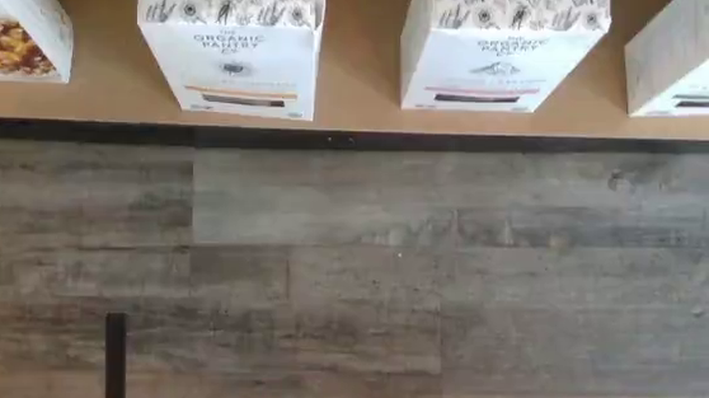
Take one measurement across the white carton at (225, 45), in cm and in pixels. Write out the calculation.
Real size ≈ 12.3 cm
Endpoints: (149, 45), (320, 45)
Size in the image = 320 - 149 = 171 px
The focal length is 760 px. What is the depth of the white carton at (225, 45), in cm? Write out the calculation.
Depth = focal length * real size / size in the image = 760 * 12.3 / 171 = 54.7 cm
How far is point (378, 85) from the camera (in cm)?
70.0
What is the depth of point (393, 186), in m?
0.76
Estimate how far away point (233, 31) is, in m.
0.52
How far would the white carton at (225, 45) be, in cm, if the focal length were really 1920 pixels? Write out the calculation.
Depth = focal length * real size / size in the image = 1920 * 12.3 / 171 = 138.1 cm
